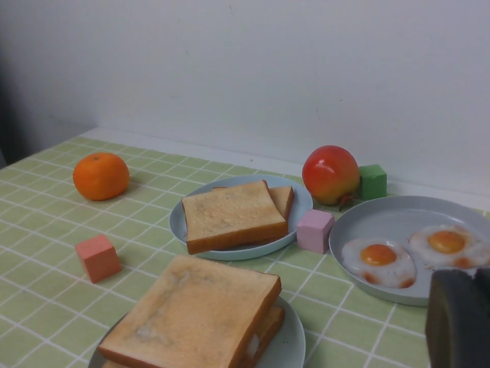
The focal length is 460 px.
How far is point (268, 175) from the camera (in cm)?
68.0
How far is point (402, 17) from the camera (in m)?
0.56
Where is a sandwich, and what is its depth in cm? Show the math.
Pixel: (191, 312)
Opposite edges: (129, 311), (285, 311)
Size in the image = 285 - 129 = 156 px
Real size ≈ 13.8 cm
Distance from the camera = focal length × real size / size in the image = 460 × 13.8 / 156 = 40.7 cm
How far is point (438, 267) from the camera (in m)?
0.49
